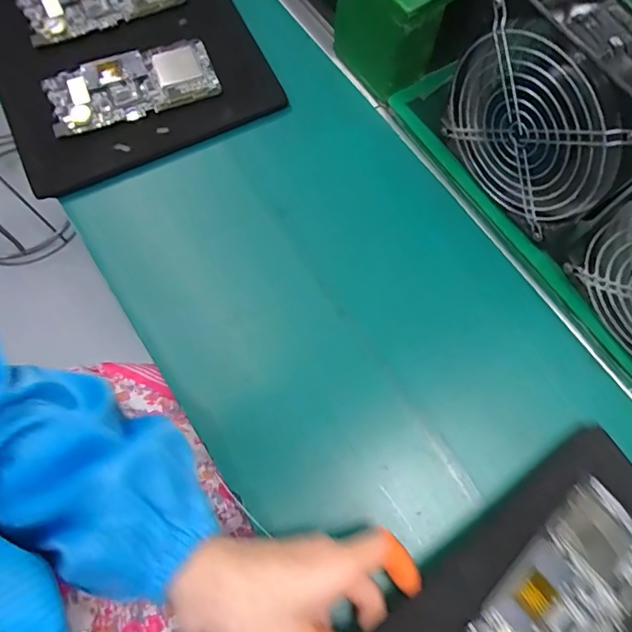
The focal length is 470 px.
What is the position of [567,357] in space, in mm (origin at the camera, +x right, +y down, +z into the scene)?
(373, 62, 703)

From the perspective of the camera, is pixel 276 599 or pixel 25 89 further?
pixel 25 89

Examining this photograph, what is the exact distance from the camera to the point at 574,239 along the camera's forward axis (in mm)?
363

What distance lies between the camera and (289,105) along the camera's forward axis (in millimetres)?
460

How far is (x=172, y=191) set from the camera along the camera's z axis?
0.492 m

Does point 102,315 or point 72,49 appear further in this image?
point 102,315

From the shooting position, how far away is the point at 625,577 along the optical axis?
0.322 metres

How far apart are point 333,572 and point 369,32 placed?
41.8cm

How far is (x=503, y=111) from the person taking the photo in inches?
13.61

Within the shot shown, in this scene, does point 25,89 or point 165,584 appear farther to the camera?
point 25,89

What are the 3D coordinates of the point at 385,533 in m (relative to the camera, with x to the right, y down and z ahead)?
(0.045, 0.141, 0.307)

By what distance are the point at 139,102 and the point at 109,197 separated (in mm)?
97

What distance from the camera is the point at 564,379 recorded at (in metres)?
0.710

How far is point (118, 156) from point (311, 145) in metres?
0.191

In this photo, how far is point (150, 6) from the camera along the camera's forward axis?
505 millimetres

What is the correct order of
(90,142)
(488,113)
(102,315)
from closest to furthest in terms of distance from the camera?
(488,113) → (90,142) → (102,315)

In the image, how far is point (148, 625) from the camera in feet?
1.122

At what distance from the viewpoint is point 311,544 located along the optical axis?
0.976 ft

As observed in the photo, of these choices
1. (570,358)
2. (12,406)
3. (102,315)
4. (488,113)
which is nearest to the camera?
(12,406)

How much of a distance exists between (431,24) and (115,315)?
1.305 meters

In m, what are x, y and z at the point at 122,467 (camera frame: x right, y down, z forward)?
(-0.114, 0.089, 0.278)

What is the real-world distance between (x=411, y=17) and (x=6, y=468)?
41.8 cm

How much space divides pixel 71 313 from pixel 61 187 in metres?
1.093
